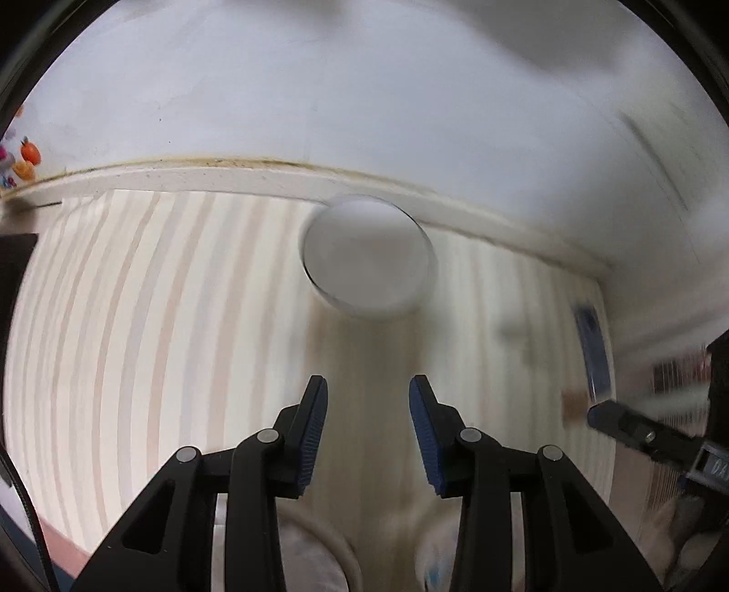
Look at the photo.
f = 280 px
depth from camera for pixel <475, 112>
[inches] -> 7.2
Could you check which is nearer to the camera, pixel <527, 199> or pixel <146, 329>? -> pixel <146, 329>
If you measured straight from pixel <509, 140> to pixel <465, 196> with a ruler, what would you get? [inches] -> 3.7
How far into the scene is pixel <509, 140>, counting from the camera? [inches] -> 8.0
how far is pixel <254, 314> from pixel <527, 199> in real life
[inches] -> 12.7
